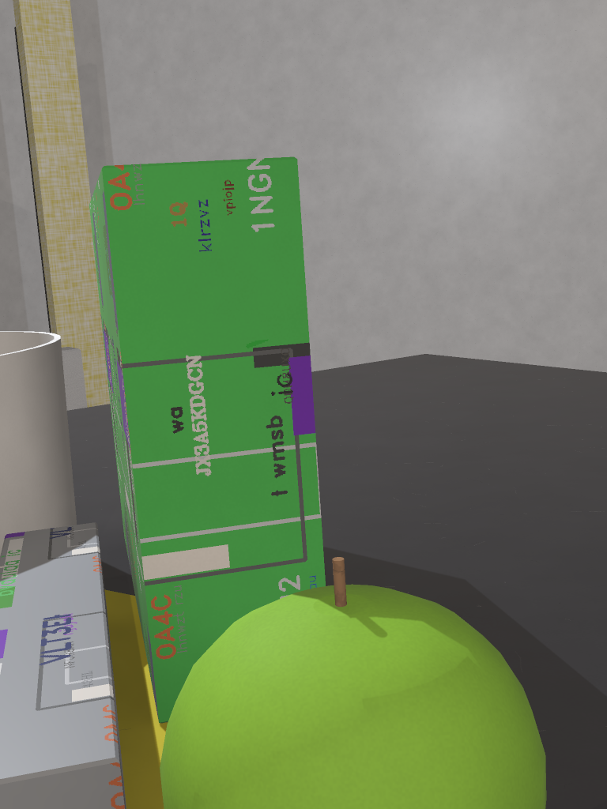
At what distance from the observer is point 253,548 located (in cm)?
30.2

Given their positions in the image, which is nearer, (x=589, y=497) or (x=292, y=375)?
(x=292, y=375)

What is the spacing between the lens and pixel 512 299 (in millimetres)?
2759

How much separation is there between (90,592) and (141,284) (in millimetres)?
104

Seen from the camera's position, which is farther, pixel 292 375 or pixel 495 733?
pixel 292 375

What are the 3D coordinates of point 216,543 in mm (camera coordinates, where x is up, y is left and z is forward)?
(-45, 28, 299)

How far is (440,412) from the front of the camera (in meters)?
0.799

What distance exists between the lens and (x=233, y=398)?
0.961 feet

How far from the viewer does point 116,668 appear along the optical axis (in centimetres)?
34.7

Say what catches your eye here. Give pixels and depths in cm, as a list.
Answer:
- box (208,396): 29.1 cm

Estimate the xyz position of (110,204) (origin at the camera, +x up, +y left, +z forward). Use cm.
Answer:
(6.0, 5.8, 27.5)

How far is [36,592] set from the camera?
30.8 centimetres

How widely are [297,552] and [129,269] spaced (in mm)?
107

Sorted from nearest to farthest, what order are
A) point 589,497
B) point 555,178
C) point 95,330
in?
point 589,497
point 95,330
point 555,178

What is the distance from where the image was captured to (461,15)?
8.702 feet

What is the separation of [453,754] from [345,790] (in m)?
0.021

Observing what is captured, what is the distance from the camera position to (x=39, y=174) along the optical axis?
2.304 m

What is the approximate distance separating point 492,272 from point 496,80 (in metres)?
0.548
